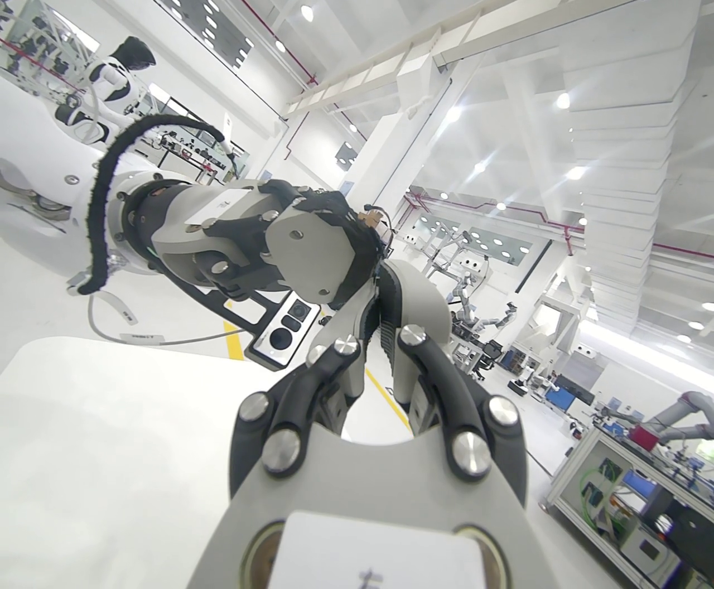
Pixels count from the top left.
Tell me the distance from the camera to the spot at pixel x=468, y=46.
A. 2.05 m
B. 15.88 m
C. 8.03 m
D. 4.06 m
D. 4.06 m
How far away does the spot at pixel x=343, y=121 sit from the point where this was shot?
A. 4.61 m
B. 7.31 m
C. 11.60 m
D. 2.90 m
B. 7.31 m
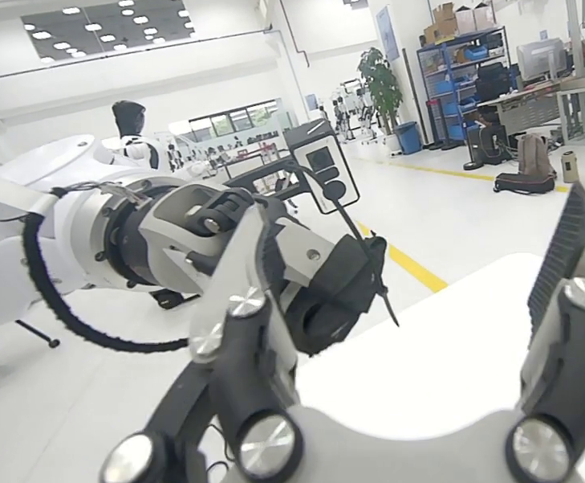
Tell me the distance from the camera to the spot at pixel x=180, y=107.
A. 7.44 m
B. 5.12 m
A. 7.44 m
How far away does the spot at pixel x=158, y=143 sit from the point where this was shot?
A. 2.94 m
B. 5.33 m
A. 2.94 m
